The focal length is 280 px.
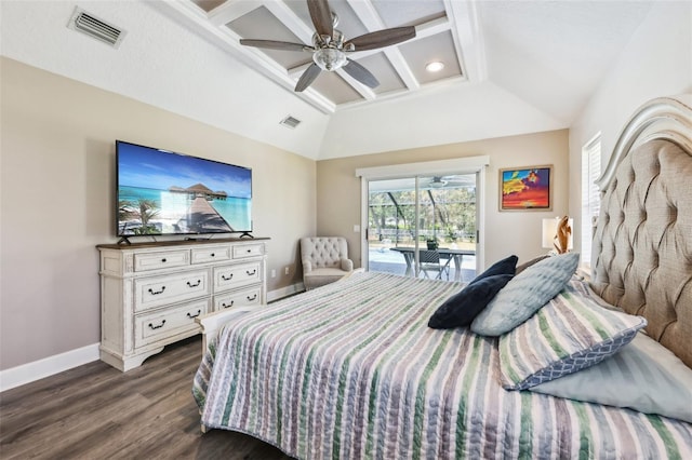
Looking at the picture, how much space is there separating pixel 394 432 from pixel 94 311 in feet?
9.50

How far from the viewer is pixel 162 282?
2602 mm

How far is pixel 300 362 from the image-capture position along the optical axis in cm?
125

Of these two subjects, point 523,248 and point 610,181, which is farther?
point 523,248

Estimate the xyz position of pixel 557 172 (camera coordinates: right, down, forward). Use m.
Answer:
(2.72, -0.74, 3.64)

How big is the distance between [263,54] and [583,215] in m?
3.70

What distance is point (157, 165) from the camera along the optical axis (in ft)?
9.36

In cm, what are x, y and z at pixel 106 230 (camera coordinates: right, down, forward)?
(-223, 1, 264)

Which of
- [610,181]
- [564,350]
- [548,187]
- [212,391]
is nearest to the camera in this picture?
[564,350]

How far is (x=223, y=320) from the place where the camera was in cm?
177

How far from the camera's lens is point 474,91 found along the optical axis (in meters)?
3.51

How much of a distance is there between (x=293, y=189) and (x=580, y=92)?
387 cm

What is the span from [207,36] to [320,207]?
10.7ft

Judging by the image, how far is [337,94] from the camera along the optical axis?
151 inches

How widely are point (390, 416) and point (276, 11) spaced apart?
277 cm

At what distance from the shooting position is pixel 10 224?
6.96 feet

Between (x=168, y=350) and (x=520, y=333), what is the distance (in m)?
3.01

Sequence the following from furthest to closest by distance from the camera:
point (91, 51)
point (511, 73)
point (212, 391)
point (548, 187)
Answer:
point (548, 187) → point (511, 73) → point (91, 51) → point (212, 391)

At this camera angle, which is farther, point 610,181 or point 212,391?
point 610,181

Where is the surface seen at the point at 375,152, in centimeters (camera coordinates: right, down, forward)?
(51, -133, 487)

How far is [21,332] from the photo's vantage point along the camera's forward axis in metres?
2.18

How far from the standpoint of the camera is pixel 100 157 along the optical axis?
2.58m
